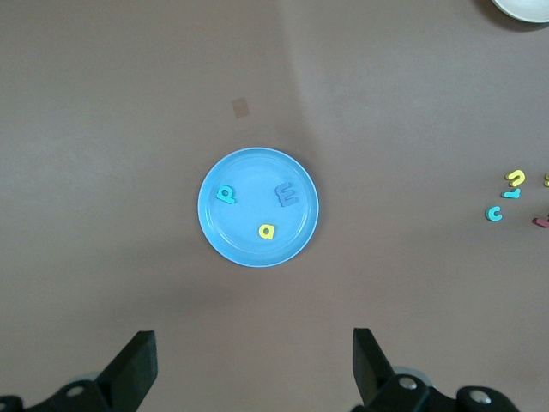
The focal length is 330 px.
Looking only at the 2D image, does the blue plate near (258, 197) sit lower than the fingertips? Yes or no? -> No.
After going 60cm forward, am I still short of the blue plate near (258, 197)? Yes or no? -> No.
